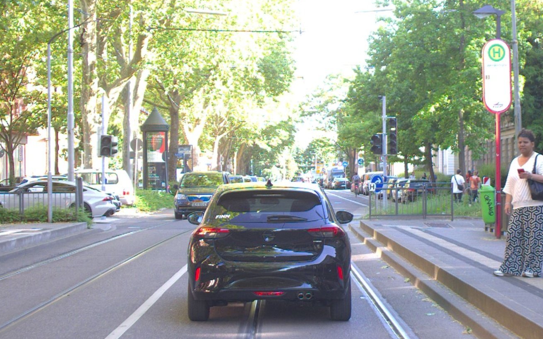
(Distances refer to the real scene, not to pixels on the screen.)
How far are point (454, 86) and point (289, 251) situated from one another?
51355 mm

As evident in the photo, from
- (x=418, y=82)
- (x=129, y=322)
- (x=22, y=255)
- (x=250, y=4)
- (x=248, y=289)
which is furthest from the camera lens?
(x=418, y=82)

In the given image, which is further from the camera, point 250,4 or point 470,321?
point 250,4

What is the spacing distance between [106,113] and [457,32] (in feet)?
53.5

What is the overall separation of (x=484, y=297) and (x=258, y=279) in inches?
100

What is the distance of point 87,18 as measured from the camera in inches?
2431

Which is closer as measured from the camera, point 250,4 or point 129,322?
point 129,322

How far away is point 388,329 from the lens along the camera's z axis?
14.0m

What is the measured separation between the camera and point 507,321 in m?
13.0

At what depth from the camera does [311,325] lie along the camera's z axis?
1448 centimetres

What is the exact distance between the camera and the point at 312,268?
1388 cm

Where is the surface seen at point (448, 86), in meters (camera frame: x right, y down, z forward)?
(8.07, -3.76, 64.73)

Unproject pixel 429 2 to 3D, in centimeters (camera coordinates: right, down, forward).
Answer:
(846, -885, 7565)

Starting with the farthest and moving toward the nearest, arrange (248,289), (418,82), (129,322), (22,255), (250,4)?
(418,82)
(250,4)
(22,255)
(129,322)
(248,289)

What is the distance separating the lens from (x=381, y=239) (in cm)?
3008

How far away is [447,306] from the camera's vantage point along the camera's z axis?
1592 cm

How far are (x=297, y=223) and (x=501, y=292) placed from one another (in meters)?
2.19

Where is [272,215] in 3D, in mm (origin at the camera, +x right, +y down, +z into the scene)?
(16, 452, 14071)

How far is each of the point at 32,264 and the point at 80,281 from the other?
3755 mm

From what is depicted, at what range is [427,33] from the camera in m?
63.9

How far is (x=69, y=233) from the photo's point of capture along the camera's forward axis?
3222 centimetres

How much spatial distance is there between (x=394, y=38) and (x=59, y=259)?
169ft
